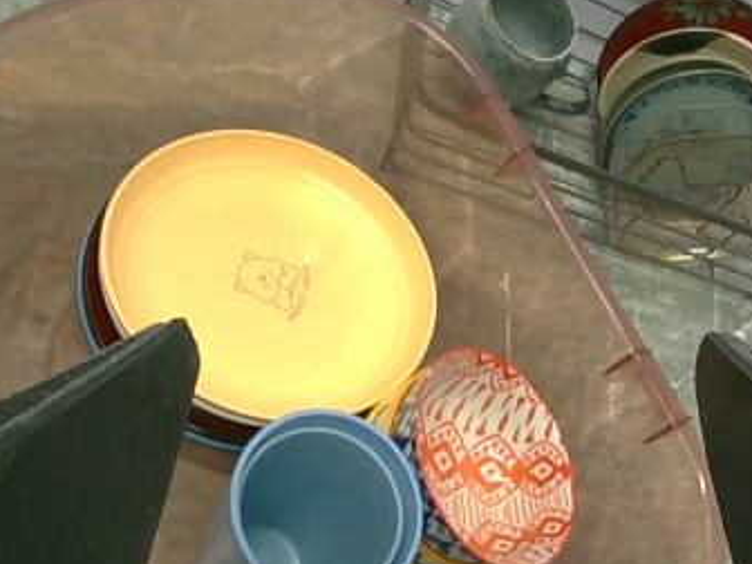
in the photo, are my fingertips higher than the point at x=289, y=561 Yes.
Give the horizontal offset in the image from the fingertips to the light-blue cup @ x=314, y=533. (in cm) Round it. Left by 8 centimeters.
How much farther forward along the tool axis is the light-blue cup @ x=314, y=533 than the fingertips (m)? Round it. 0.09 meters.
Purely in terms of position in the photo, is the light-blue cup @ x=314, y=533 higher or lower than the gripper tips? Lower.
